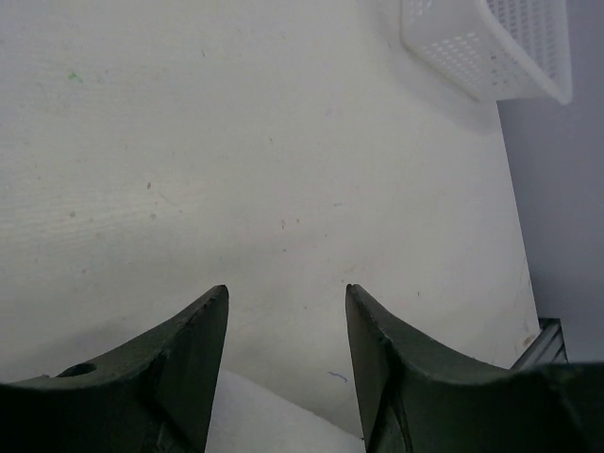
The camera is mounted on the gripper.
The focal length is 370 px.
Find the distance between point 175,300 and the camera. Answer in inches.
8.8 in
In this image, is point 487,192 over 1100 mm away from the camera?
no
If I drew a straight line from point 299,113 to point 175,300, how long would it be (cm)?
17.8 cm
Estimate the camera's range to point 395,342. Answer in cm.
8.8 cm
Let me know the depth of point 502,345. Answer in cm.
50.1 cm
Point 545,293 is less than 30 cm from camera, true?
no
